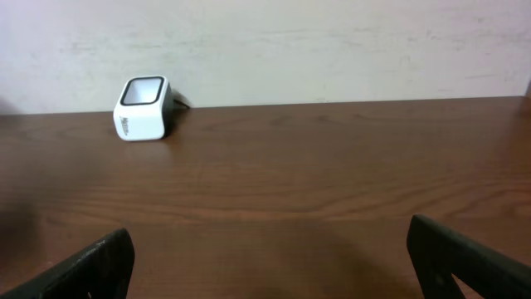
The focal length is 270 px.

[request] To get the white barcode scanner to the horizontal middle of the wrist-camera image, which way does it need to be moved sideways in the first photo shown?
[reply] right
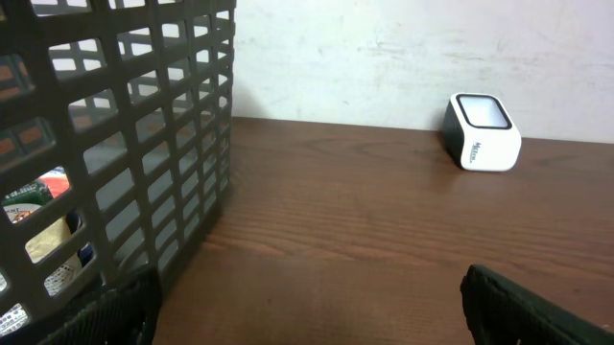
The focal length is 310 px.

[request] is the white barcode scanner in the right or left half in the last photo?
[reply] right
